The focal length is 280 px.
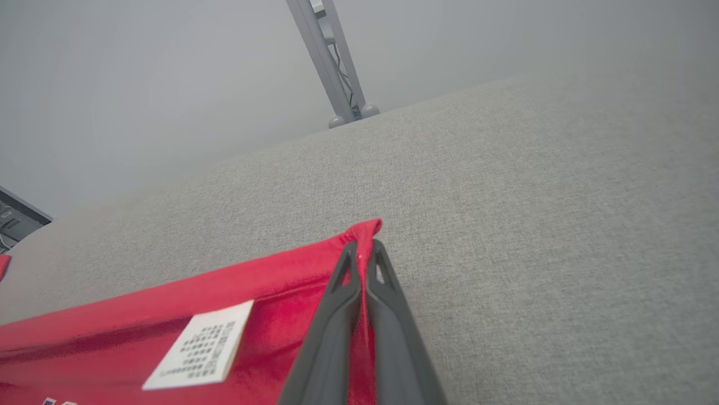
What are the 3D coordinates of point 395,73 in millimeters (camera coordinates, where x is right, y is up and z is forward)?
(69, 292, 532)

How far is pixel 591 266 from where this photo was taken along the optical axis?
0.452 ft

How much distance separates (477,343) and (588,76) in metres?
0.264

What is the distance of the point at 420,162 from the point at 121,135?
744 millimetres

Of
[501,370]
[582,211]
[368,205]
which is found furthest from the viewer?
[368,205]

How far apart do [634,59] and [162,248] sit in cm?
47.2

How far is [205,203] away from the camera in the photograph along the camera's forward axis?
29.1cm

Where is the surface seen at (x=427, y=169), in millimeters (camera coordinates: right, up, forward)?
(53, 44, 216)

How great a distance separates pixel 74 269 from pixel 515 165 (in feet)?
1.453

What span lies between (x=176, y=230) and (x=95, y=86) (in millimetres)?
532

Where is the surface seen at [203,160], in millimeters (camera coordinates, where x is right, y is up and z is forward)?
(-385, 160, 679)

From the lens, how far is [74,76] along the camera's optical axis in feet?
1.726

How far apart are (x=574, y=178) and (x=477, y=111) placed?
0.116 meters

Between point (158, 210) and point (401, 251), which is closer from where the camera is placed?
point (401, 251)

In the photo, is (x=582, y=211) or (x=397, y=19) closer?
(x=582, y=211)

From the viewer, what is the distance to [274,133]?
2.049 feet

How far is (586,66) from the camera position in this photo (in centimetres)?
25.3

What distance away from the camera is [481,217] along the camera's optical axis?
0.173 metres

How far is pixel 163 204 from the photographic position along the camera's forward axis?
0.329m

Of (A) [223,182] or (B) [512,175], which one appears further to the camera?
(A) [223,182]

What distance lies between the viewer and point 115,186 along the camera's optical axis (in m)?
0.747

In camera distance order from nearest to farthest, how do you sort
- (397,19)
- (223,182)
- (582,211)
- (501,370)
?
1. (501,370)
2. (582,211)
3. (223,182)
4. (397,19)

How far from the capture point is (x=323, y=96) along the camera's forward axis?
0.564 metres
